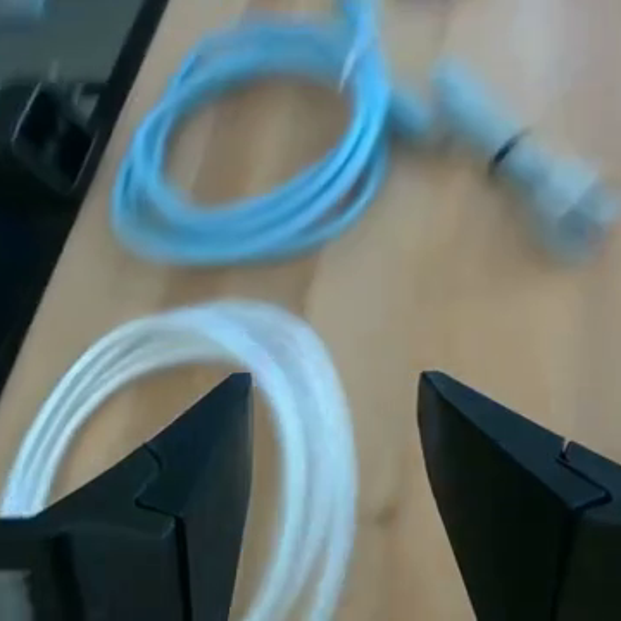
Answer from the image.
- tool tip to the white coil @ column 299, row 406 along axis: 8.1 centimetres
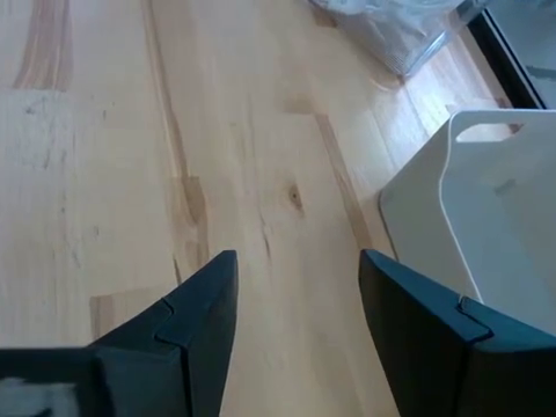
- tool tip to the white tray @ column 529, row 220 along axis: 17.7 centimetres
